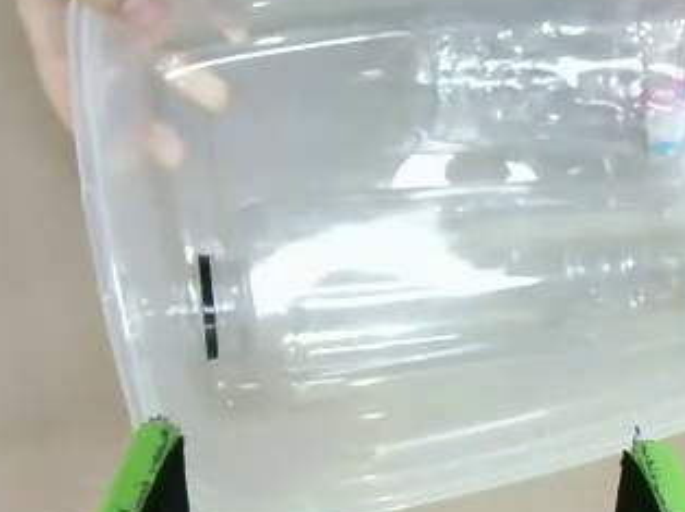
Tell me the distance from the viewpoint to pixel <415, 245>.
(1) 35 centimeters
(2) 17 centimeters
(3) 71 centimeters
(1)
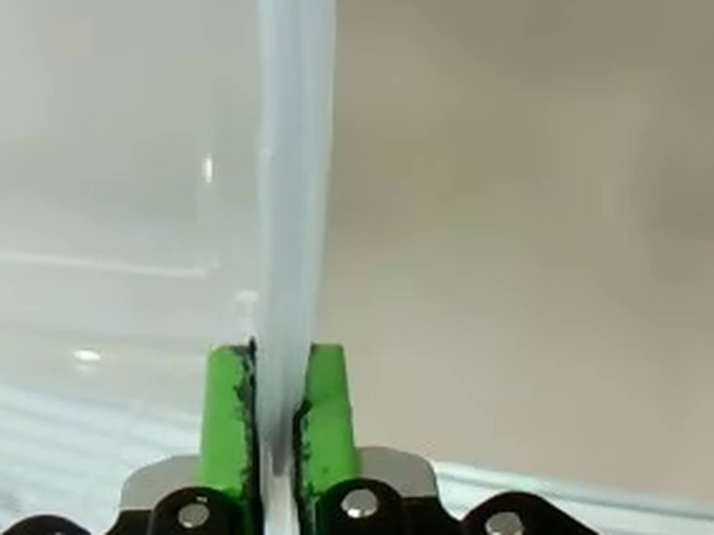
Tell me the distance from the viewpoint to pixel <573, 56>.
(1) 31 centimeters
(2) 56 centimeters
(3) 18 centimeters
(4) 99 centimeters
(1)
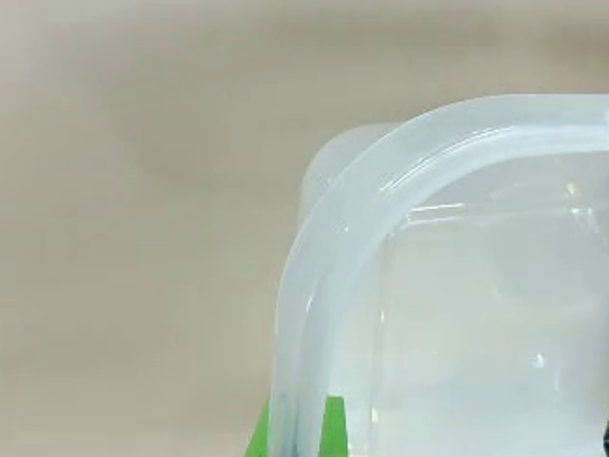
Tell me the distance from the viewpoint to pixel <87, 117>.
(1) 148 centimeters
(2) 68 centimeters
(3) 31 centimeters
(3)
